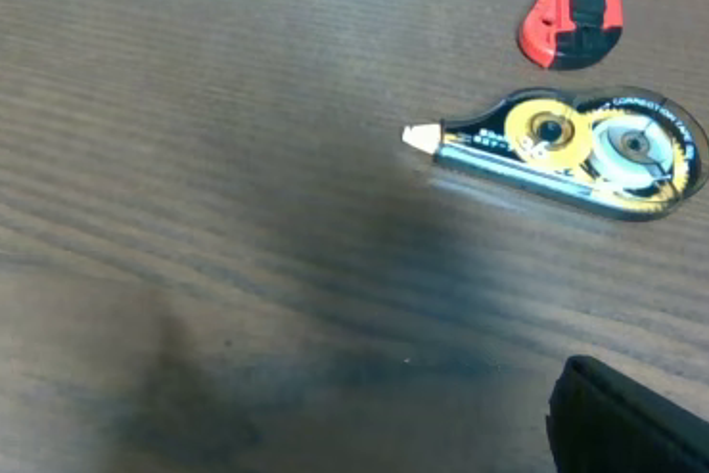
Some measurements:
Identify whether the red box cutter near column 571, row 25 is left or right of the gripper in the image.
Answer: Right
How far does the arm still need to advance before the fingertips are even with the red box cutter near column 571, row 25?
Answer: 0.177 metres
